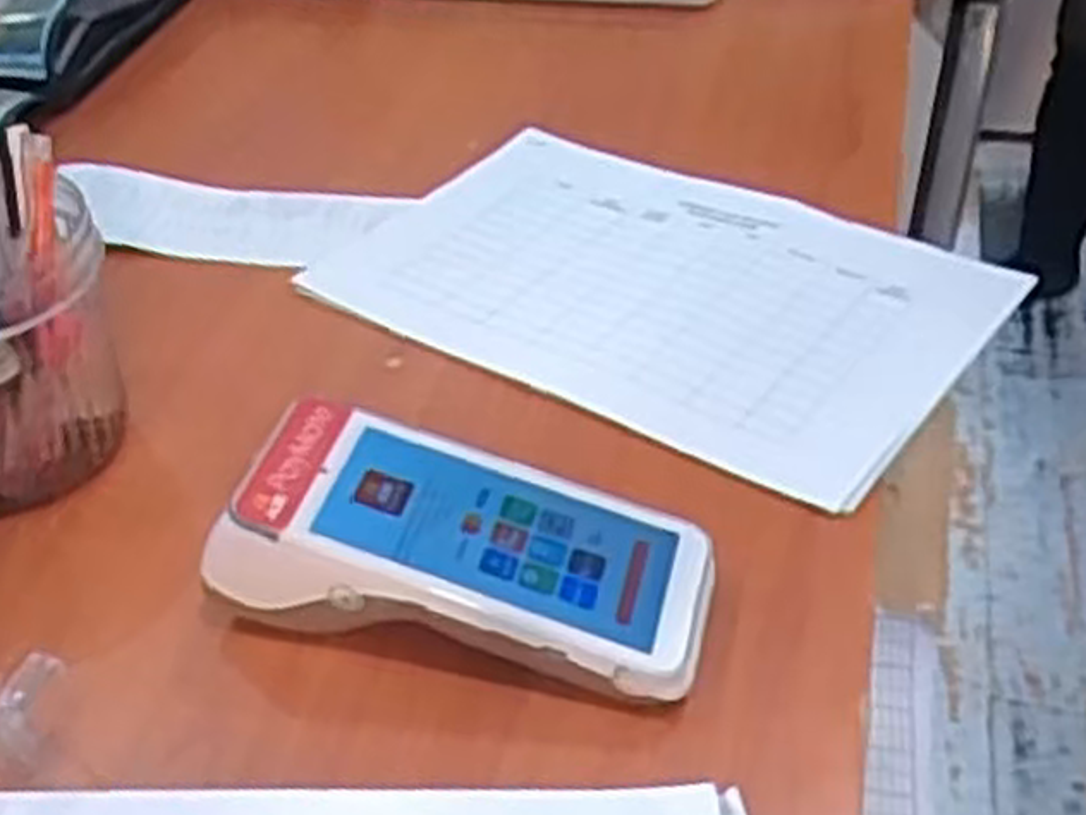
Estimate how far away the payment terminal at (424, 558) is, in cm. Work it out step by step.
Edges: (230, 497), (711, 603)
Real span: about 17.8 cm
Apparent span = sqrt((711 - 230)^2 + (603 - 497)^2) = 493 px
Focal length: about 1340 px
Distance = focal length * real span / apparent span = 1340 * 17.8 / 493 = 48.4 cm
